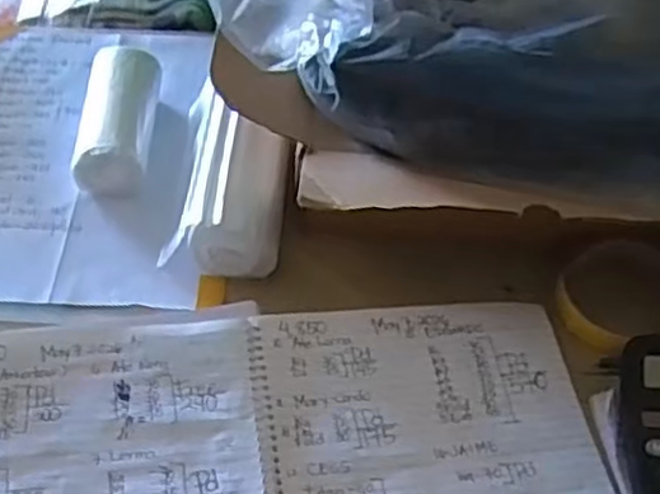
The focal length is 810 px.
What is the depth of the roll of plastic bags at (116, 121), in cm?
57.4
